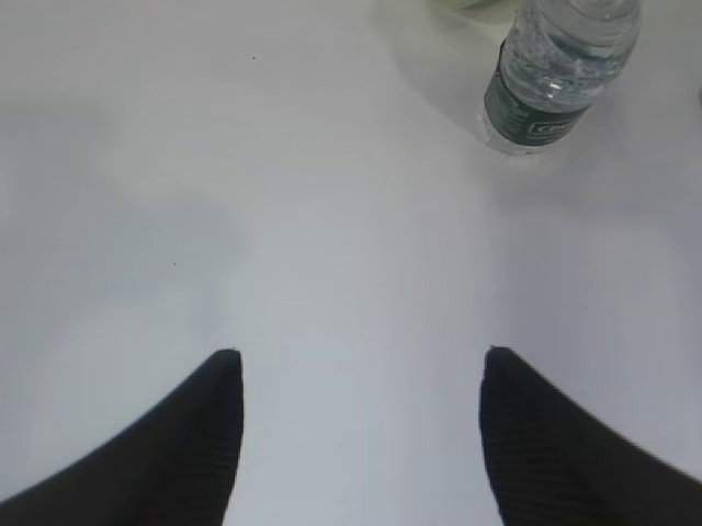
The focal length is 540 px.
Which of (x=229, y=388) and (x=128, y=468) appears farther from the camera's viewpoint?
(x=229, y=388)

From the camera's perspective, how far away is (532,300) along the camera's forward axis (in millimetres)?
358

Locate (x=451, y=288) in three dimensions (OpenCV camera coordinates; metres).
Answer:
(0.067, 0.030, 0.365)

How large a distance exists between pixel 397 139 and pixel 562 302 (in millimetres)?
158

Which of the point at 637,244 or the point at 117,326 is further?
the point at 117,326

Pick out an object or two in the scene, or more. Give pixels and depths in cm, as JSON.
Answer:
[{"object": "bottle", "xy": [554, 77], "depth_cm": 27.5}]

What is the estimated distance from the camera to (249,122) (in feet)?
1.307

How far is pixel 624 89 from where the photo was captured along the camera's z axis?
374mm

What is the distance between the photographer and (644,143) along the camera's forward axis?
36.7 centimetres

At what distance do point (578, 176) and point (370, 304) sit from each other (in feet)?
0.543

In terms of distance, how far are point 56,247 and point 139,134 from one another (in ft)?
0.337

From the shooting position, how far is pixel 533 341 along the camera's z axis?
0.354m

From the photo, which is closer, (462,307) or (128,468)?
(128,468)

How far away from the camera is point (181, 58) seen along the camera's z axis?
412 millimetres

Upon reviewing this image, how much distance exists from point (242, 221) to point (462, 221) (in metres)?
0.155

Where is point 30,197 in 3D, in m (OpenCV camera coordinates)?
(-0.240, -0.035, 0.407)

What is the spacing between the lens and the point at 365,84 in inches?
15.49

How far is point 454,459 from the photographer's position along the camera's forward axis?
34.8 centimetres
